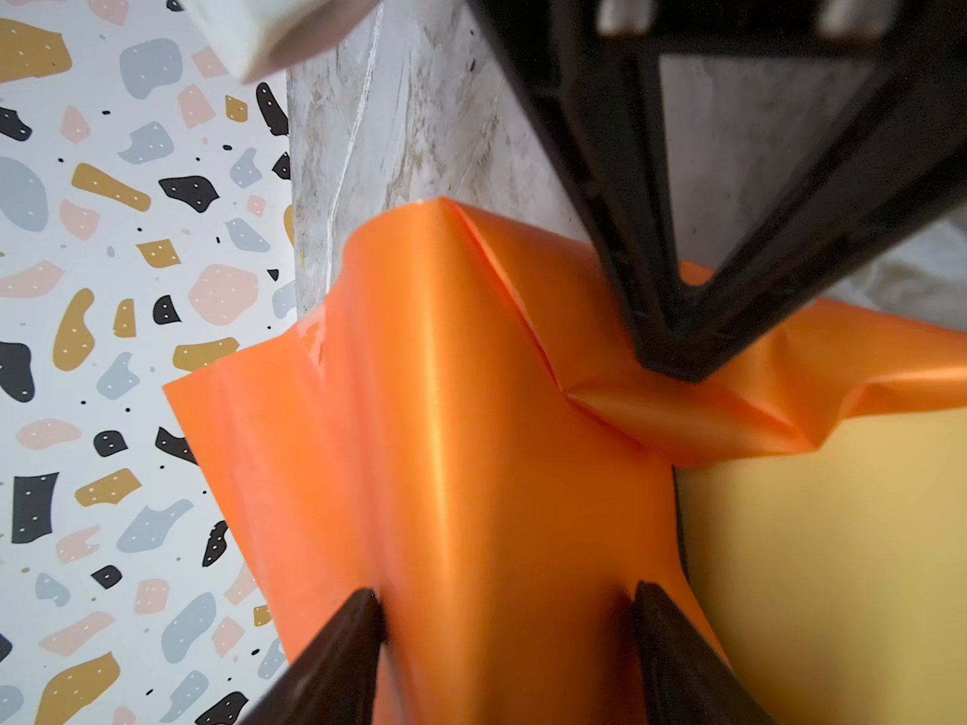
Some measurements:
Input: I'd like to know the vertical offset, gripper frame, from my fingers' line to the orange paper near [440, 449]. In millimeters, please.
Output: 48 up
Input: Tell me if the orange paper near [440, 449] is further right than the fingers.
Output: No.
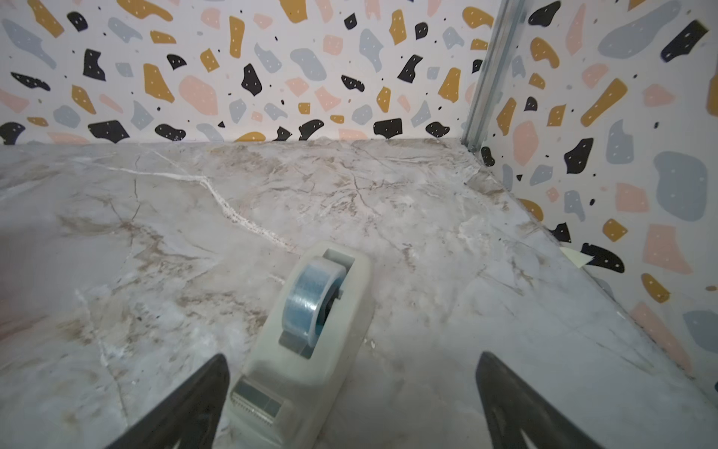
Input: Tell me if the white tape dispenser near [322, 326] is further right than the fingers.
Output: No.
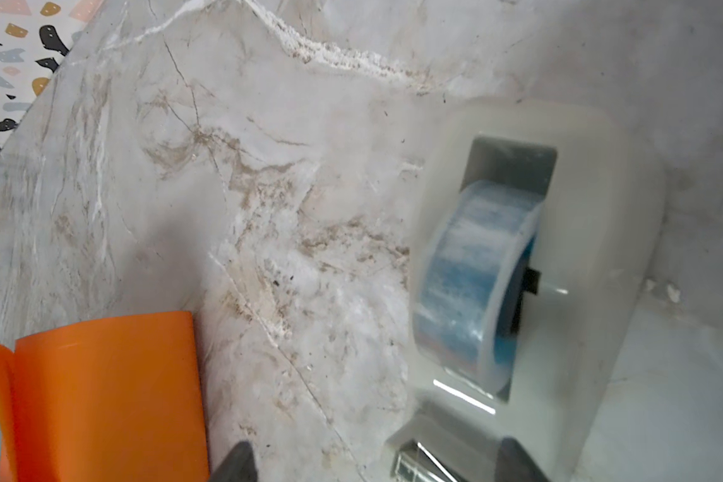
Input: Tell me if the white plastic tape dispenser near [538, 219] is further right than the fingers.
Output: Yes.
